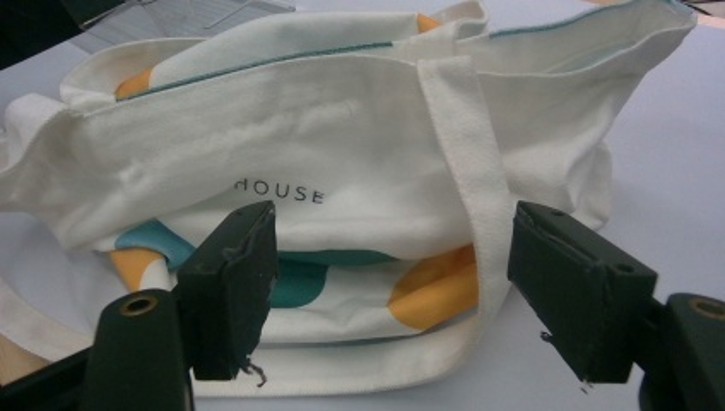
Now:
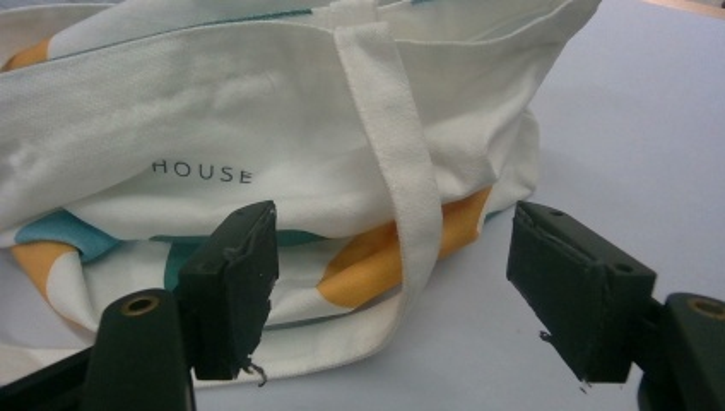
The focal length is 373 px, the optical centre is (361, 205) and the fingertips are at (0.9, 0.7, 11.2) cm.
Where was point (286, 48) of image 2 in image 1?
[366, 79]
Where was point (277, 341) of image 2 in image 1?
[344, 358]
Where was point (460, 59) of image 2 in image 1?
[535, 90]
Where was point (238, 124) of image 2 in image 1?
[317, 147]
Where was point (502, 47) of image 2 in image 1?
[580, 79]
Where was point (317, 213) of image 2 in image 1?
[389, 234]
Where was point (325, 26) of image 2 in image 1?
[406, 59]
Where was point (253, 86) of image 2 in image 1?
[333, 113]
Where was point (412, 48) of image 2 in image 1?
[491, 80]
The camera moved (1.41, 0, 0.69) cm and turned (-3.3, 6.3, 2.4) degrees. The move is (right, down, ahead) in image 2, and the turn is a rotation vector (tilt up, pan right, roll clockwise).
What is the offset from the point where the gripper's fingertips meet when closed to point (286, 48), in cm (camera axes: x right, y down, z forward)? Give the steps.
Match in image 1: (366, 79)
Lens distortion: small
With the camera's turn undone = (366, 79) rotated by (3.3, -6.3, -2.4) degrees = (319, 55)
Shift in x = 319 - 286 = 33 px
Pixels from centre = 319 - 361 = -42 px
Depth = (focal length * move right - pixels from centre * move ahead) / shift = (373 * 1.41 - (-42) * 0.69) / 33 = (525.93 - (-28.98)) / 33 = 554.91 / 33 = 16.8 cm
Right of the camera = (x - centre x) * depth / focal length = (286 - 361) * 16.8 / 373 = -3.4 cm
Down from the camera = (y - centre y) * depth / focal length = (48 - 205) * 16.8 / 373 = -7.1 cm
Offset = (right, down, depth) - fingertips = (-3.4, -7.1, 16.8) - (0.9, 0.7, 11.2) = (-4.3, -7.8, 5.6) cm
Is that point where the fingertips would close? no
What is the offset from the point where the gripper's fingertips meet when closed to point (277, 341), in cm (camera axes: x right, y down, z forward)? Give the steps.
Match in image 1: (344, 358)
Lens distortion: small
With the camera's turn undone = (344, 358) rotated by (3.3, -6.3, -2.4) degrees = (309, 336)
Shift in x = 309 - 277 = 32 px
Pixels from centre = 309 - 361 = -52 px
Depth = (focal length * move right - pixels from centre * move ahead) / shift = (373 * 1.41 - (-52) * 0.69) / 32 = (525.93 - (-35.88)) / 32 = 561.81 / 32 = 17.6 cm
Right of the camera = (x - centre x) * depth / focal length = (277 - 361) * 17.6 / 373 = -4.0 cm
Down from the camera = (y - centre y) * depth / focal length = (341 - 205) * 17.6 / 373 = 6.4 cm
Offset = (right, down, depth) - fingertips = (-4.0, 6.4, 17.6) - (0.9, 0.7, 11.2) = (-4.9, 5.7, 6.4) cm
Is that point where the fingertips would close? no
